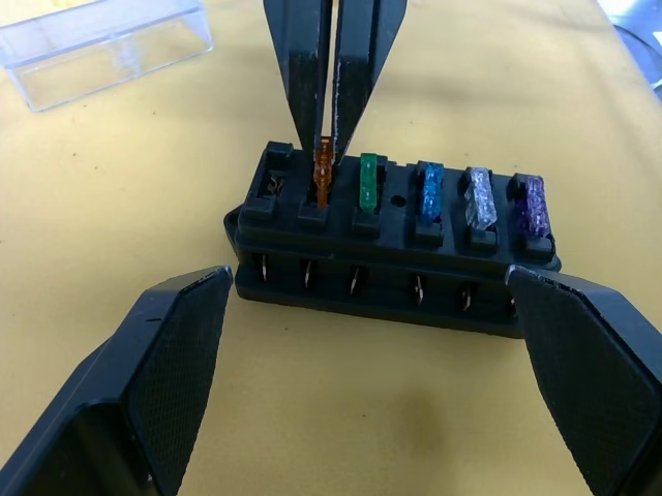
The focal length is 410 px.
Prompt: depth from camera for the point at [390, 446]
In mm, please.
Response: 107

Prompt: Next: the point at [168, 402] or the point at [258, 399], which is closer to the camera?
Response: point at [168, 402]

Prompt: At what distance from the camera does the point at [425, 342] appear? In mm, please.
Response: 126

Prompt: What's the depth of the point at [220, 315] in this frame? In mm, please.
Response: 97

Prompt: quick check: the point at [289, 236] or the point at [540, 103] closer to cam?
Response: point at [289, 236]

